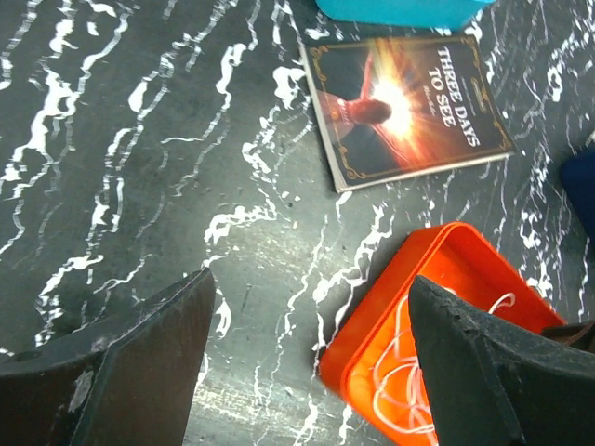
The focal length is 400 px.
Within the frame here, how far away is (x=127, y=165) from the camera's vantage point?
0.327 m

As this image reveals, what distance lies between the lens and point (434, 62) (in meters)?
0.418

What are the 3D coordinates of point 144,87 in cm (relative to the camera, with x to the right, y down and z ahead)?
(-12.6, -11.2, 33.8)

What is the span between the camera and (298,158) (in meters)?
0.370

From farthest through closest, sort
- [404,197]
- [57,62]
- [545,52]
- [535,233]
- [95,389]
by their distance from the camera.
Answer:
[545,52], [535,233], [404,197], [57,62], [95,389]

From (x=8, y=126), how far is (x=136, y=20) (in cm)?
13.1

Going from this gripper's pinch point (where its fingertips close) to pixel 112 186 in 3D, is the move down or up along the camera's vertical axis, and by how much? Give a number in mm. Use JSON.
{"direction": "up", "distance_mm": 48}

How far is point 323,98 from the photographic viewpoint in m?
0.373

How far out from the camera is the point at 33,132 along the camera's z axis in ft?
1.017

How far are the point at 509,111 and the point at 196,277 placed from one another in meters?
0.451

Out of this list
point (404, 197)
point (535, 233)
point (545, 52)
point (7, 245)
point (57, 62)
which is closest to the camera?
point (7, 245)

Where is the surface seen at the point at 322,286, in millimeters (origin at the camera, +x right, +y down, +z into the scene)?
(23, 57, 362)

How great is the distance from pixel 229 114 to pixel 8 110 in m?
0.164

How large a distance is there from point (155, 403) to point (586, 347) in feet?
1.008

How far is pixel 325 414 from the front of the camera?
0.349 metres

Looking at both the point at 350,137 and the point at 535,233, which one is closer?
the point at 350,137

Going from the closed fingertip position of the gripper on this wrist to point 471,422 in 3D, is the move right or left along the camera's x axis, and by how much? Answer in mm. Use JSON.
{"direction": "right", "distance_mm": 34}

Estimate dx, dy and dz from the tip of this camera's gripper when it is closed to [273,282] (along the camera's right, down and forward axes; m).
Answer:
(-0.024, 0.032, 0.201)

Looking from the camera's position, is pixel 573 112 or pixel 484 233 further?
pixel 573 112

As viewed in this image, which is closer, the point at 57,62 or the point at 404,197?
the point at 57,62

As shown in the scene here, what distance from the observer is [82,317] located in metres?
0.305

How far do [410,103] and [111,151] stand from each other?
281mm

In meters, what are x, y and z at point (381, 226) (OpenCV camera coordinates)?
(0.082, 0.003, 0.387)

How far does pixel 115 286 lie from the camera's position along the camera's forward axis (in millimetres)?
314

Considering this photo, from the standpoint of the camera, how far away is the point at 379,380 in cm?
36.2

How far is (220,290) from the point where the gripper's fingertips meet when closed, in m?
0.202

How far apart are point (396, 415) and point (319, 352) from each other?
94 millimetres
